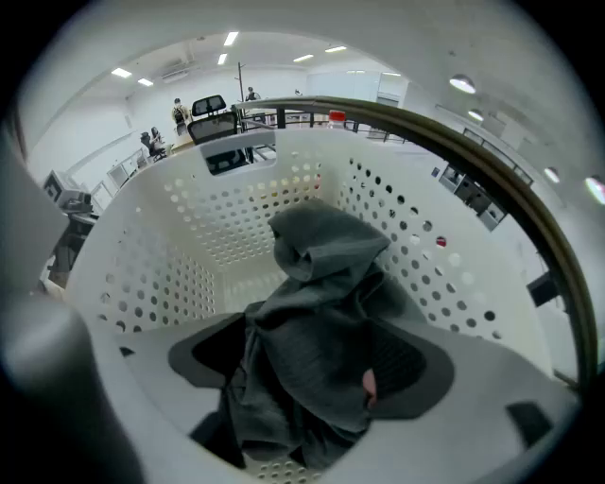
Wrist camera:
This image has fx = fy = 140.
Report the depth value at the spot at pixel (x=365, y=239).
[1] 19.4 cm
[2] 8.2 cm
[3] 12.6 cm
[3] 12.6 cm
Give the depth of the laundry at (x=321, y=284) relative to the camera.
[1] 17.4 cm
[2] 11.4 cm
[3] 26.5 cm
[2] 11.4 cm
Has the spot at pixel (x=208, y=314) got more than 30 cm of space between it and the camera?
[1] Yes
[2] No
[2] No
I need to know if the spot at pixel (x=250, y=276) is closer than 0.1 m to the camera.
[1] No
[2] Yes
[1] No
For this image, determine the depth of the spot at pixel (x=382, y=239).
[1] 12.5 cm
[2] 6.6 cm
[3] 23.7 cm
[1] 12.5 cm
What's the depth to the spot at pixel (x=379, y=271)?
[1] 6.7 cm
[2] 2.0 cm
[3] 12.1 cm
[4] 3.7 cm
[3] 12.1 cm
